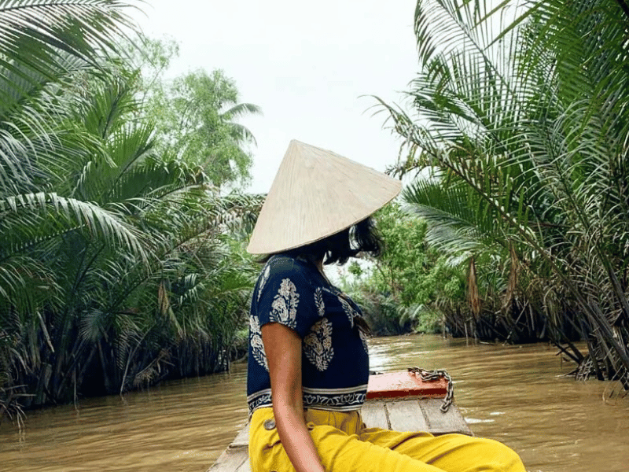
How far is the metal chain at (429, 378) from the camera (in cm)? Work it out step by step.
Edges: (409, 367), (445, 412)
Physical size ≈ 34.1 cm
Size in the image = √((445 - 409)² + (412 - 367)²) = 58 px
Focal length ≈ 850 px
Depth = focal length · physical size / size in the image = 850 · 34.1 / 58 = 499.7 cm
